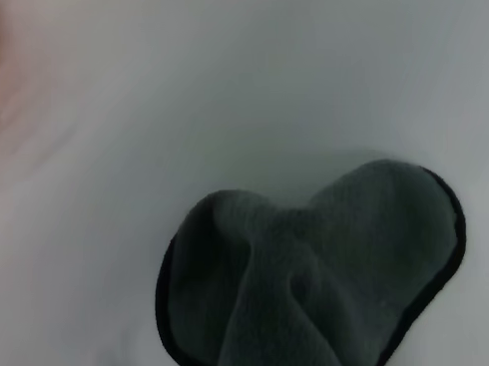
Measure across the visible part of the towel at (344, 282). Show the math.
Real size ~ 15.5 cm
Edges: (157, 282), (447, 282)
Apparent size = 447 - 157 = 290 px
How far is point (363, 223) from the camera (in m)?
0.294
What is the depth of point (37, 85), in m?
0.356
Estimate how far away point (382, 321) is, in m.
0.306
